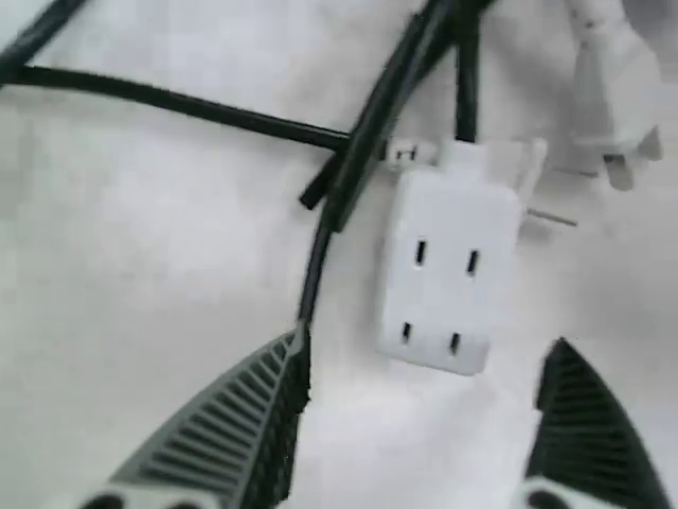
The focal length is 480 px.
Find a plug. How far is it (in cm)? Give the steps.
Position in the image: (456, 222)
Edge pixels: (419, 363), (474, 144)
Size in pixels = sqrt((474 - 419)**2 + (363 - 144)**2) = 226 px
Physical size ~ 5.4 cm
Depth = focal length * physical size / size in pixels = 480 * 5.4 / 226 = 11.5 cm
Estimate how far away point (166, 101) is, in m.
0.118
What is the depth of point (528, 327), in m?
0.141
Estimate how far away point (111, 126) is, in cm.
12.8
